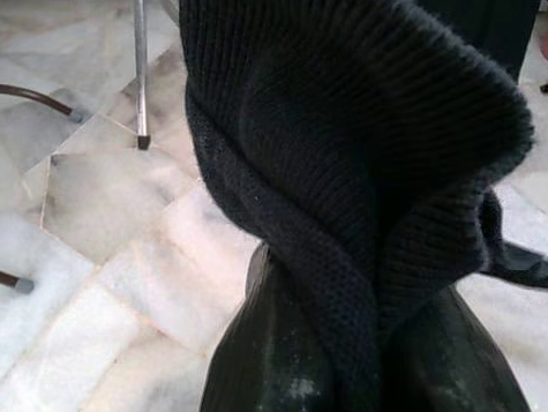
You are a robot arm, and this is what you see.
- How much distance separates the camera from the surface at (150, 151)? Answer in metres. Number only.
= 1.081
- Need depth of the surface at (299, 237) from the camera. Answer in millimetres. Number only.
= 62
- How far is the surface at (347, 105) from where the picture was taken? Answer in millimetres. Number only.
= 61
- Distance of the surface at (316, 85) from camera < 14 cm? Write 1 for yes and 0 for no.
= 1
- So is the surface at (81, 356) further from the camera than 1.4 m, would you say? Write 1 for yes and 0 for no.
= 0
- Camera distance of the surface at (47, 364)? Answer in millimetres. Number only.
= 804
